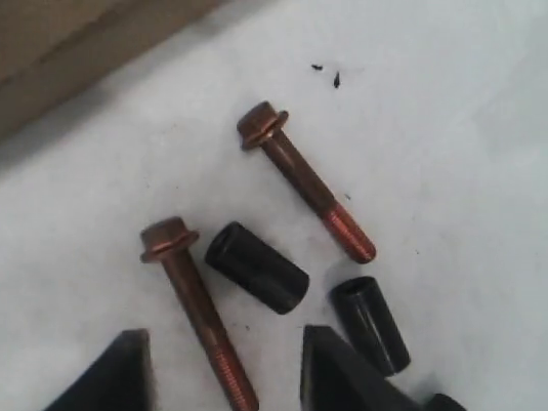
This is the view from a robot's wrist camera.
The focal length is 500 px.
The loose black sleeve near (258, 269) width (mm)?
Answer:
~17 mm.
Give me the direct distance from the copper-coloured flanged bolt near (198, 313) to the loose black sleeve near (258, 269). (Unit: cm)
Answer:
~2.5 cm.
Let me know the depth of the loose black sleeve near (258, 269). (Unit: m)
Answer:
~0.170 m.
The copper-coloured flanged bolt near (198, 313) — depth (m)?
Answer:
~0.169 m.
